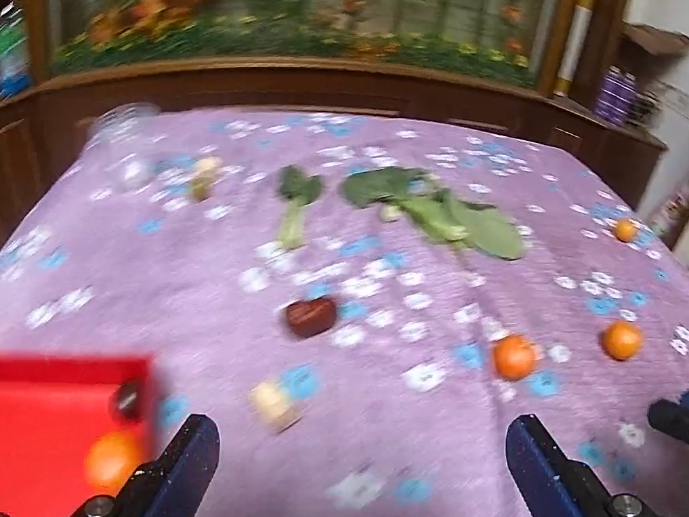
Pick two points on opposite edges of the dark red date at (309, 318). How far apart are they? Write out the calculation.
Real size ≈ 4.0 cm
Edge pixels: (284, 322), (338, 314)
Size in pixels = √((338 - 284)² + (322 - 314)²) = 55 px
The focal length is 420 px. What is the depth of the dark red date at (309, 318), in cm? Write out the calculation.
Depth = focal length × real size / size in pixels = 420 × 4.0 / 55 = 30.5 cm
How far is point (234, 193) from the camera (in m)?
0.43
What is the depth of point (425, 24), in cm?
116.4
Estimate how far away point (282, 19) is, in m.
1.07
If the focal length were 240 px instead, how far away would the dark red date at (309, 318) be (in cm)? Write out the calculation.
Depth = focal length × real size / size in pixels = 240 × 4.0 / 55 = 17.5 cm
